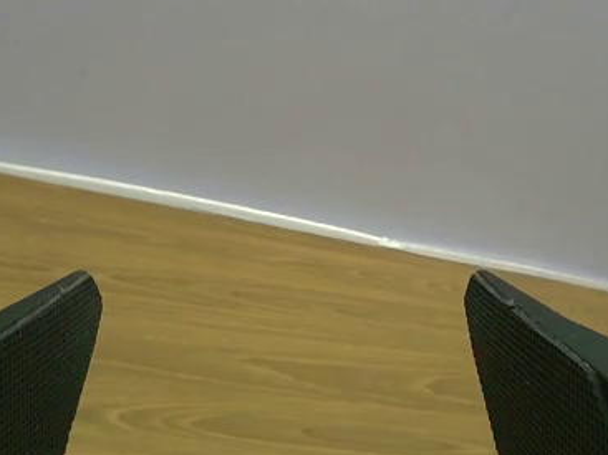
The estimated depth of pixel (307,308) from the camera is 0.691 metres.
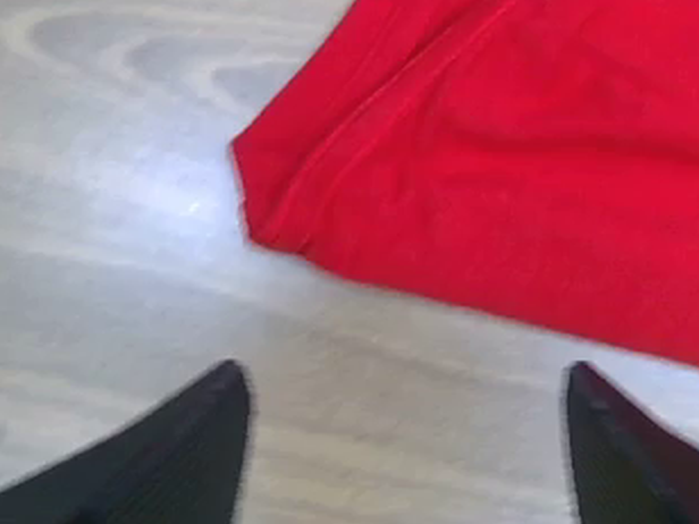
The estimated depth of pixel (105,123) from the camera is 0.247 metres.
